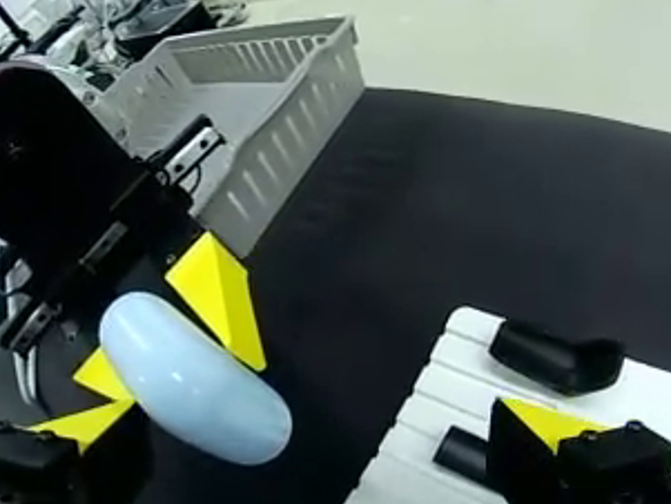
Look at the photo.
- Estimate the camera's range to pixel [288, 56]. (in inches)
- about 18.8 in
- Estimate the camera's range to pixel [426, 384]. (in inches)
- about 9.9 in
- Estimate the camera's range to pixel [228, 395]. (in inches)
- about 4.1 in
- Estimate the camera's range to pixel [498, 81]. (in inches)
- about 60.7 in
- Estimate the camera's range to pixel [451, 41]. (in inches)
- about 70.7 in
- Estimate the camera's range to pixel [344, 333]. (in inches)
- about 11.7 in
